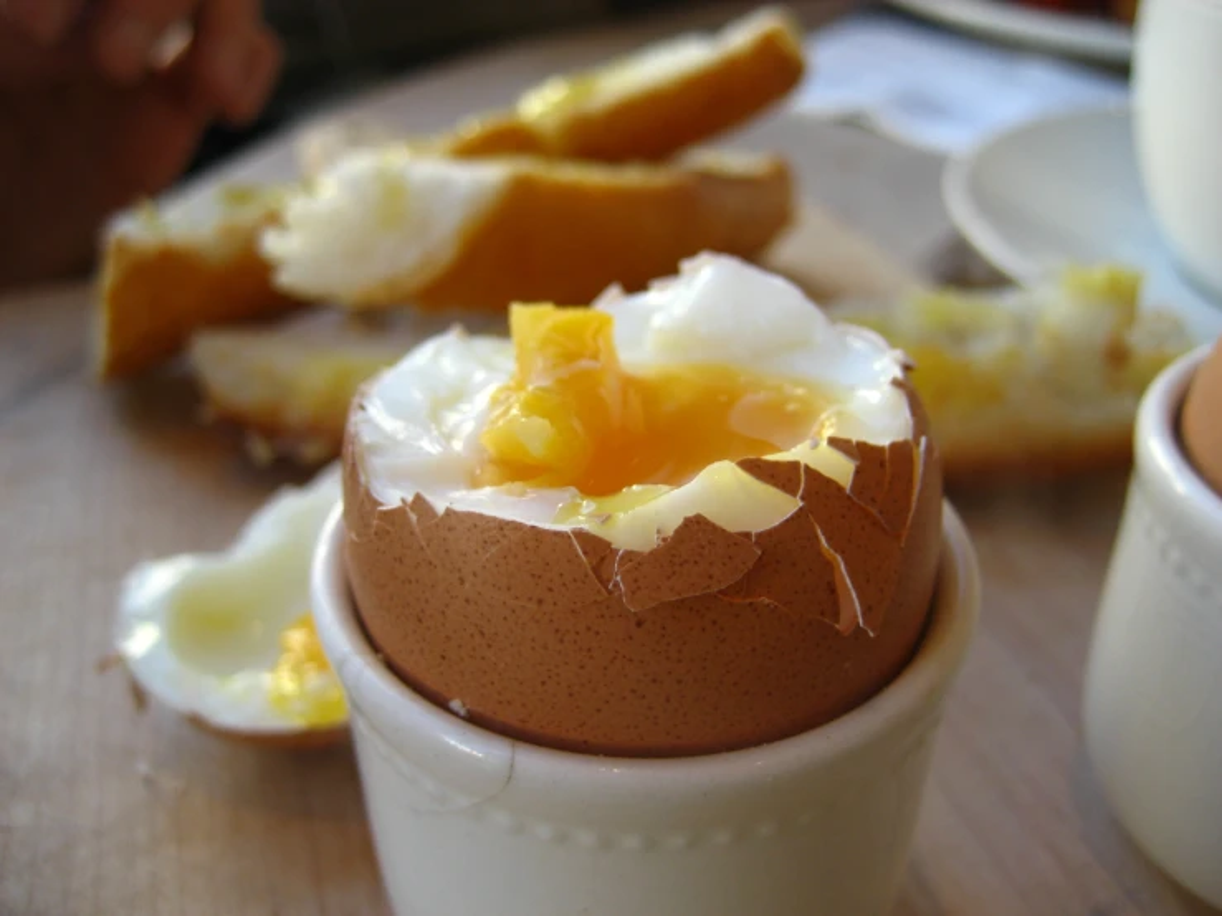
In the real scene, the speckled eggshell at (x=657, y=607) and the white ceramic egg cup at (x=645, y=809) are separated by 1.5 centimeters, point to point.
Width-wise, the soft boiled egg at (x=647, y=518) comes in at 4.4 centimeters.
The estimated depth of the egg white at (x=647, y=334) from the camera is 14.7 centimeters.
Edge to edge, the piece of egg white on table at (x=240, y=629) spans 2.7 centimeters.
